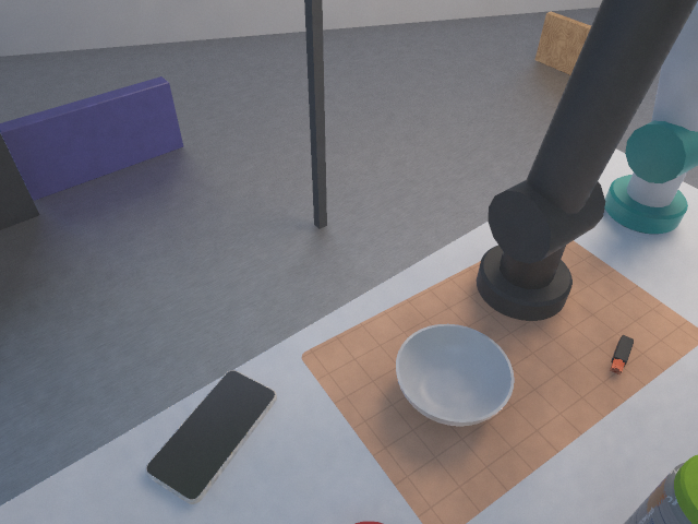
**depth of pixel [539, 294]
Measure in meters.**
0.68 m.

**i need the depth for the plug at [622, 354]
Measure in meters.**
0.64 m.

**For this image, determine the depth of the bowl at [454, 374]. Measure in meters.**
0.63 m.

